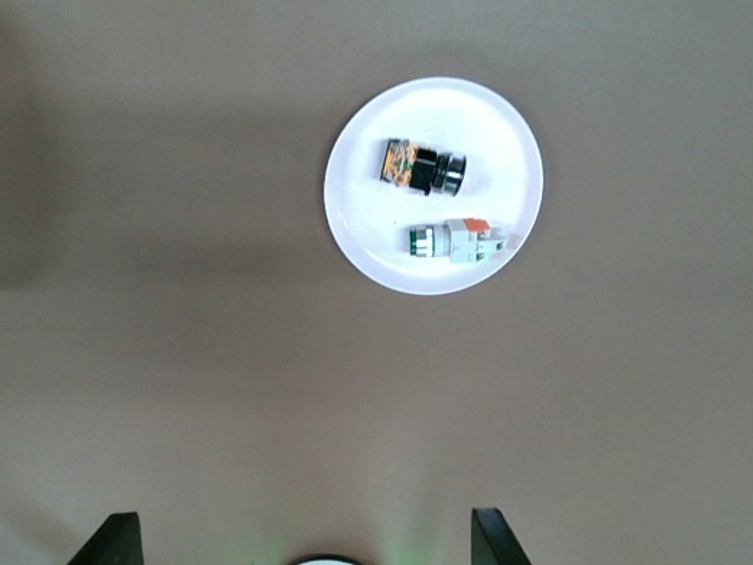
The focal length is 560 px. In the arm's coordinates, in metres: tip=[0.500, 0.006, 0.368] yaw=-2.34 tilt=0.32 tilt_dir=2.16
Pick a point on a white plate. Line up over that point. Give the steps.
White plate: pixel (457, 116)
Spot straight below the gripper: (353, 215)
Gap right in the image ≈ 0.085 m
Gap up in the image ≈ 0.083 m
Image right, in the arm's axes = (cos(yaw), sin(yaw)) = (cos(-2.34), sin(-2.34)) = (-0.696, -0.718)
Image up, in the arm's axes = (-sin(yaw), cos(yaw)) = (0.718, -0.696)
Move = gap right × image right + gap up × image up = 0.085 × (-0.696, -0.718) + 0.083 × (0.718, -0.696) = (0.000, -0.119) m
Goal = tip + move = (0.500, 0.006) + (0.000, -0.119) = (0.500, -0.113) m
Distance to move = √(0.000² + (-0.119)²) = 0.119 m
Lined up to begin with (within 0.02 m)? 0.119 ≥ 0.02, so no
